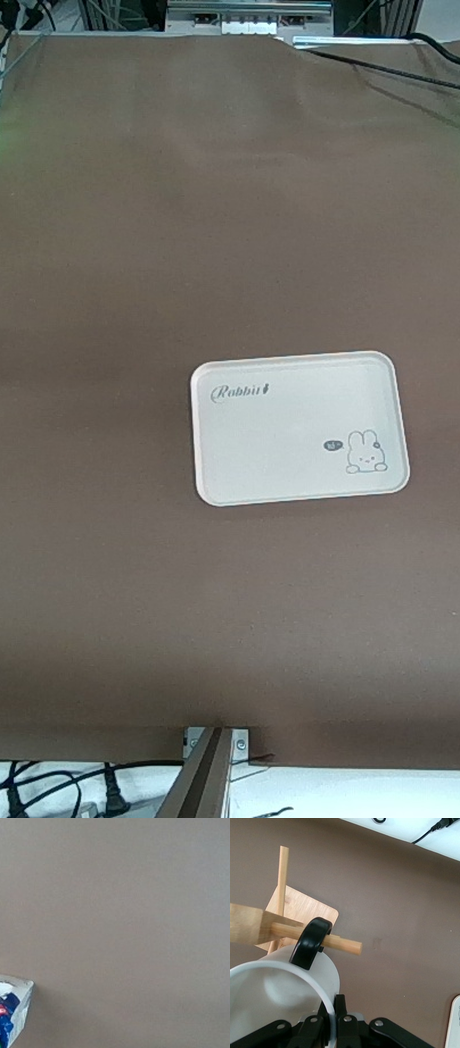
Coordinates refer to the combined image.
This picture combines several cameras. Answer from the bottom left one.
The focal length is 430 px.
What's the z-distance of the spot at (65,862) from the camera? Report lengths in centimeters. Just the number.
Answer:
56.0
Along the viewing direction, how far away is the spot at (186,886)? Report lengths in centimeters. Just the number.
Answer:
58.3
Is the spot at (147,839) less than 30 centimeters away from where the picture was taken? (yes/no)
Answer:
No.
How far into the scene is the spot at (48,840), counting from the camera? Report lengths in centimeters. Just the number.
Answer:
55.4
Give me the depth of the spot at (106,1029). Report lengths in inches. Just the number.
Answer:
23.5
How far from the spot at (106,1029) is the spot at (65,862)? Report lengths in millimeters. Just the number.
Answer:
239
